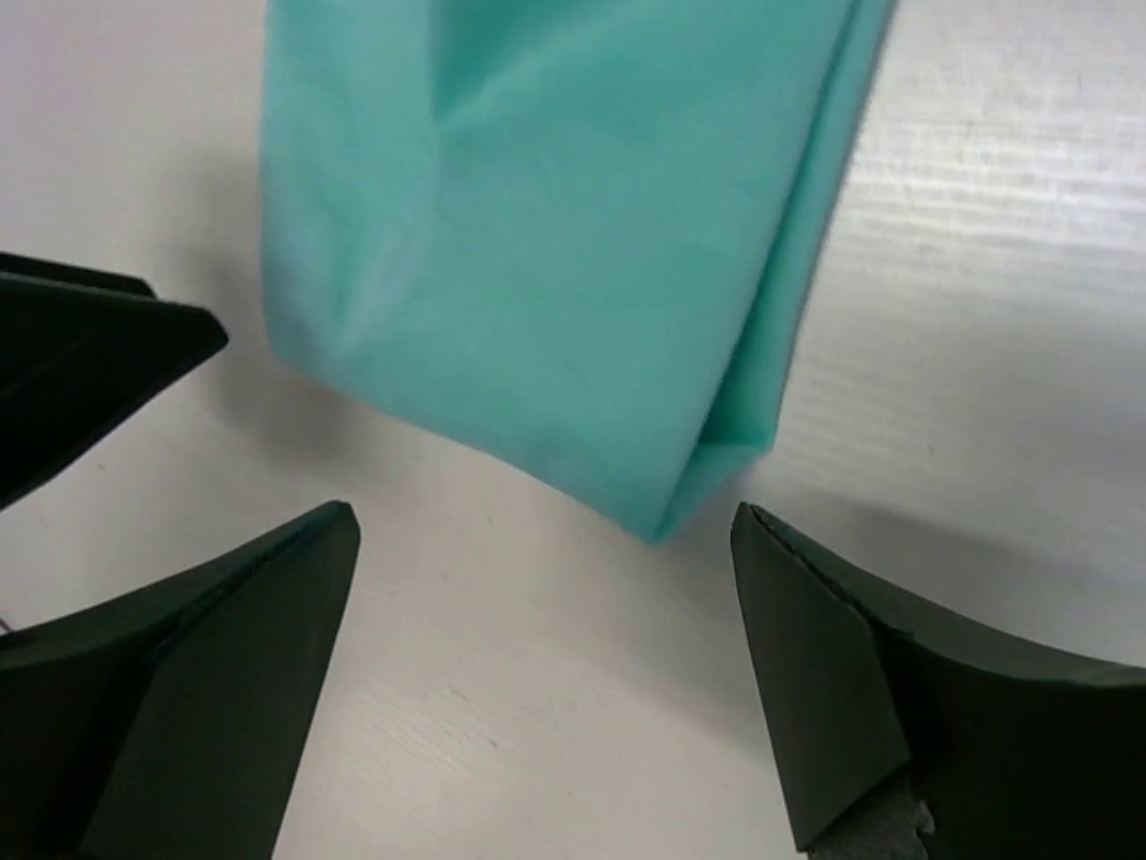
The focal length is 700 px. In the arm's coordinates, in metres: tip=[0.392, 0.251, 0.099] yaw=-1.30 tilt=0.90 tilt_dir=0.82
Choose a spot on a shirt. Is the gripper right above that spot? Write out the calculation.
Shirt: pixel (555, 233)
Where the gripper would land: (680, 467)
Offset right in the picture ≈ -0.043 m
Offset up in the picture ≈ 0.068 m
Picture right, in the arm's axes = (cos(yaw), sin(yaw)) = (cos(-1.30), sin(-1.30)) = (0.267, -0.964)
Picture up, in the arm's axes = (-sin(yaw), cos(yaw)) = (0.964, 0.267)
Move = offset right × picture right + offset up × picture up = -0.043 × (0.267, -0.964) + 0.068 × (0.964, 0.267) = (0.054, 0.060) m
Goal = tip + move = (0.392, 0.251) + (0.054, 0.060) = (0.446, 0.311) m
Length of the move = √(0.054² + 0.060²) = 0.081 m
Lined up (within 0.02 m)? 0.081 ≥ 0.02, so no
